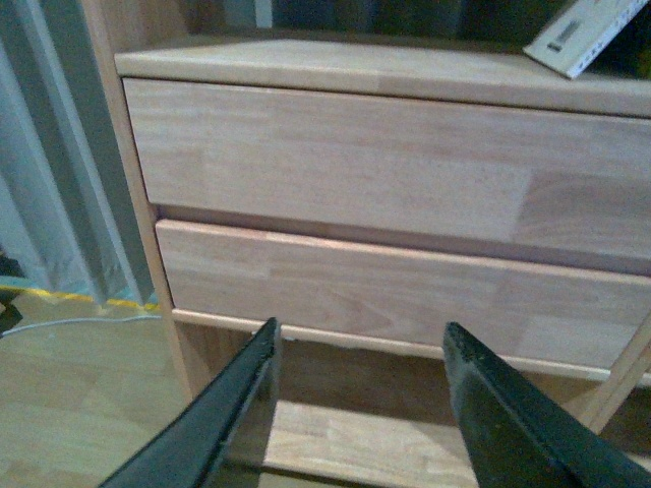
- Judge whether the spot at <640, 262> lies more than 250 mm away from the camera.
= Yes.
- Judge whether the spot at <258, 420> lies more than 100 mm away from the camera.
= No.
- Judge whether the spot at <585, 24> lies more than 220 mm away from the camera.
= Yes.
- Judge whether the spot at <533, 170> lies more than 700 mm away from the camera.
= No.
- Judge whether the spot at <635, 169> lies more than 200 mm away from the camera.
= Yes.
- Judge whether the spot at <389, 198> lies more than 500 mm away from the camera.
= No.
